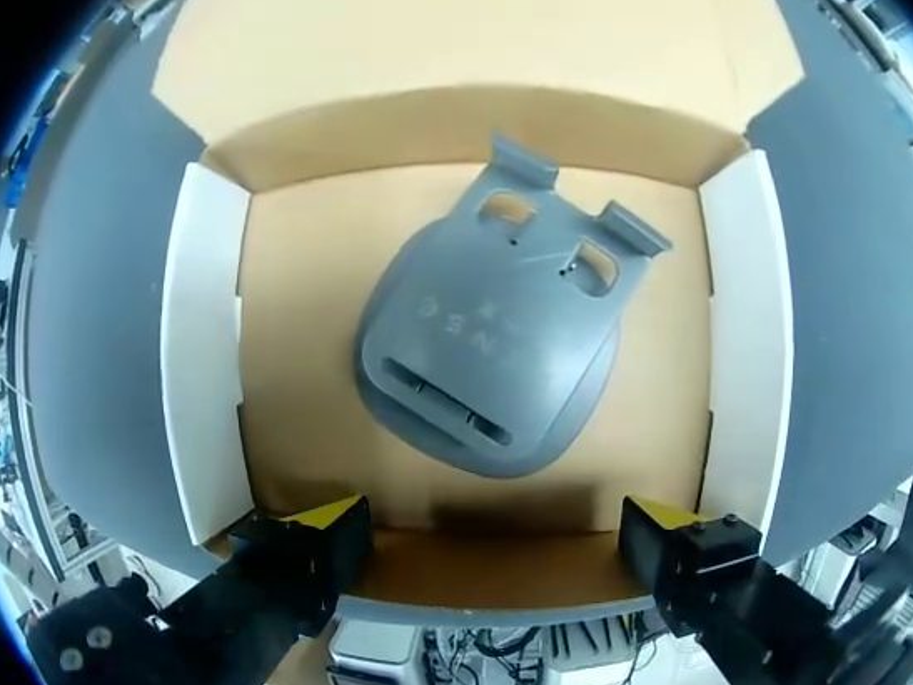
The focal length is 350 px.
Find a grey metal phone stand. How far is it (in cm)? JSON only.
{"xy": [488, 358], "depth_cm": 10.7}
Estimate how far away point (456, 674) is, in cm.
75.4
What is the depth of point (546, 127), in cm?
9.4
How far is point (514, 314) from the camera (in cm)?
10.6
